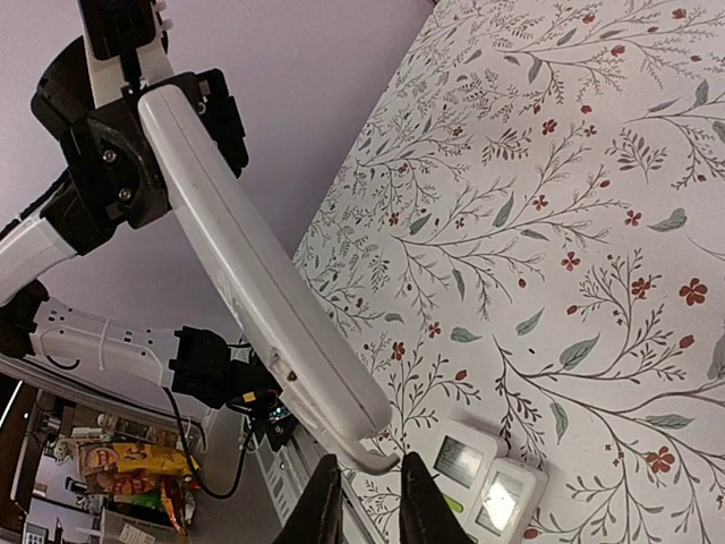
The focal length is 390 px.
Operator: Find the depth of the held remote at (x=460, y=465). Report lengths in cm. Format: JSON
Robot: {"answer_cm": 23.5}
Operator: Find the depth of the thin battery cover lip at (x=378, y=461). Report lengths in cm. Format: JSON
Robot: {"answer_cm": 8.7}
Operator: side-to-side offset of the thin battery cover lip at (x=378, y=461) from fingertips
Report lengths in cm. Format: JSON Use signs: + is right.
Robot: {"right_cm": 0.2}
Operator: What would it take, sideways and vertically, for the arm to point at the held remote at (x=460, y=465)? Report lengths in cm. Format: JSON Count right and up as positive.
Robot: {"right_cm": 6.5, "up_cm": -13.3}
